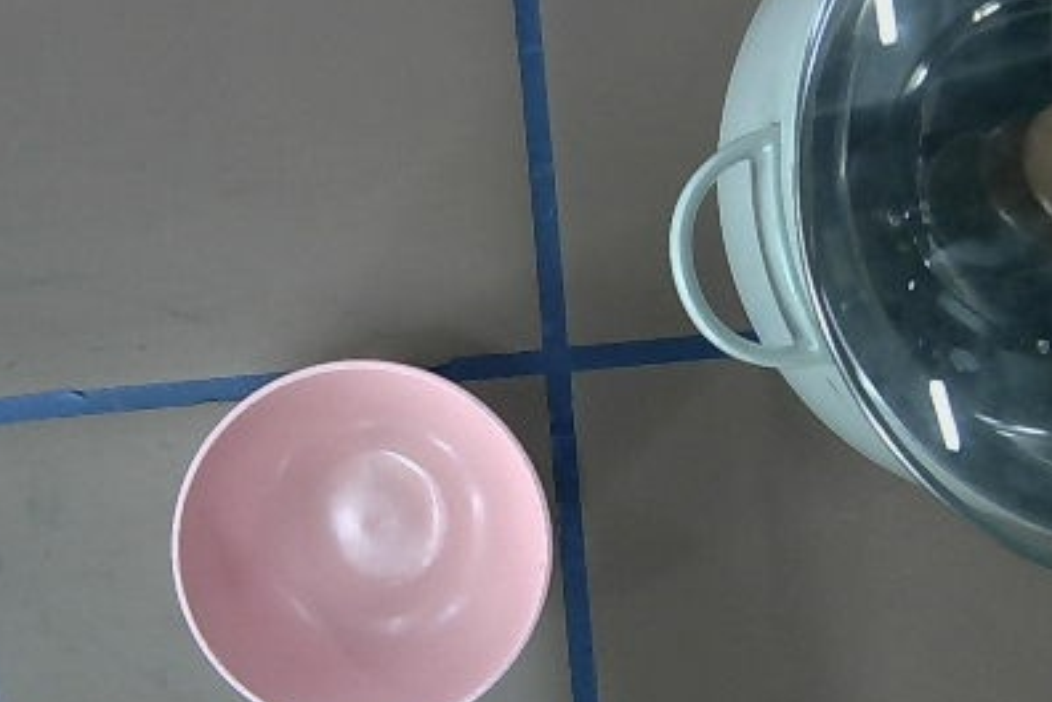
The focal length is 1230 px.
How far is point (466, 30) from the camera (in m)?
0.474
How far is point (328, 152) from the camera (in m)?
0.477
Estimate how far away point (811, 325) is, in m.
0.362
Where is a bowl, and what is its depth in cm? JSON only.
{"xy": [362, 546], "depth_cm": 47.9}
